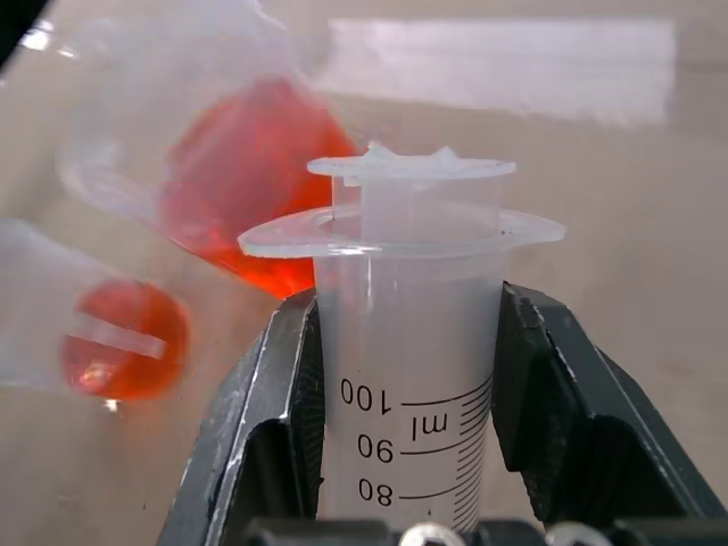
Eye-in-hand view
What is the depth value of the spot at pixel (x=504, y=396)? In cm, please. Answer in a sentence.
From the look of it, the spot at pixel (x=504, y=396) is 8.1 cm from the camera.
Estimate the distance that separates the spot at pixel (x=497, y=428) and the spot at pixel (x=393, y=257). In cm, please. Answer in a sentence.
distance from the spot at pixel (x=497, y=428) to the spot at pixel (x=393, y=257) is roughly 4.1 cm
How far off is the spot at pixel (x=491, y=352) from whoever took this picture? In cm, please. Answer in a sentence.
Seen from the camera, the spot at pixel (x=491, y=352) lies at a depth of 8.3 cm.
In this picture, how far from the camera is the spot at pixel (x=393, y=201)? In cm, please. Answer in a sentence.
In camera coordinates, the spot at pixel (x=393, y=201) has a depth of 7.4 cm.
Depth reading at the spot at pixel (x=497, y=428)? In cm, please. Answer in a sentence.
Looking through the camera, the spot at pixel (x=497, y=428) is about 8.5 cm away.
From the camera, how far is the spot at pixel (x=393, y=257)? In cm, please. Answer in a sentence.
The camera sees the spot at pixel (x=393, y=257) at a depth of 7.3 cm.
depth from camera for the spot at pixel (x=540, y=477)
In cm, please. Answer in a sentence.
From the look of it, the spot at pixel (x=540, y=477) is 6.8 cm from the camera.
